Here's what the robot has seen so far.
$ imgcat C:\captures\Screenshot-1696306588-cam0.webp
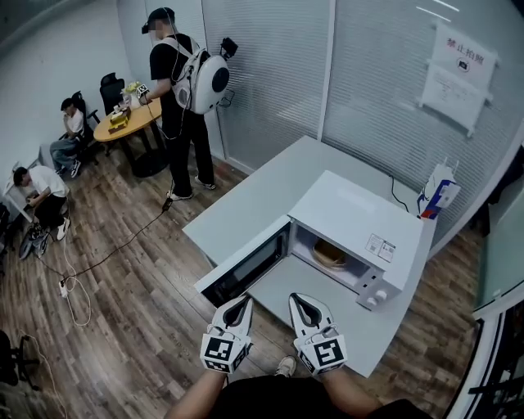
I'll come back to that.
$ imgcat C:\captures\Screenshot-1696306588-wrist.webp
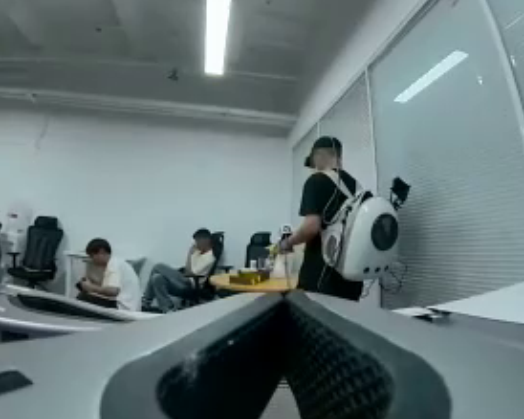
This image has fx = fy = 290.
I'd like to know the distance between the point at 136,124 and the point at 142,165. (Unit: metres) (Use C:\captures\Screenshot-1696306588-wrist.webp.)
0.57 m
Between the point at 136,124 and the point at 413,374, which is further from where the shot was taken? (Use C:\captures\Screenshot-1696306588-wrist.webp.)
the point at 136,124
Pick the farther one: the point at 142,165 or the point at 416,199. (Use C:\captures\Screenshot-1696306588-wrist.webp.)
the point at 142,165
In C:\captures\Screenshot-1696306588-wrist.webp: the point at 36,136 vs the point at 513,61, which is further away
the point at 36,136
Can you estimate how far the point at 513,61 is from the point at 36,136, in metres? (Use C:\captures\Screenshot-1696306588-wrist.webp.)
4.88 m
